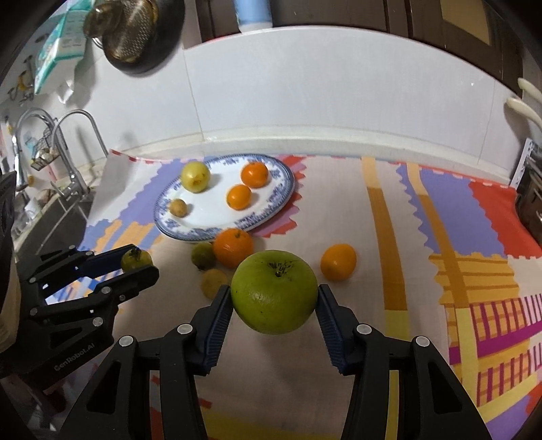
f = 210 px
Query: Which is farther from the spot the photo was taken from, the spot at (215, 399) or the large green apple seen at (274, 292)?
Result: spot at (215, 399)
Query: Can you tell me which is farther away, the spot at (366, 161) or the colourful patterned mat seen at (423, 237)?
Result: spot at (366, 161)
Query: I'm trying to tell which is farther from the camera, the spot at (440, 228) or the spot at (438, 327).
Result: spot at (440, 228)
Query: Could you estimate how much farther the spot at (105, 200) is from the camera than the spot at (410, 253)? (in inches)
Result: 6.1
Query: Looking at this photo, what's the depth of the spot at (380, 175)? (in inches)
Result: 12.0
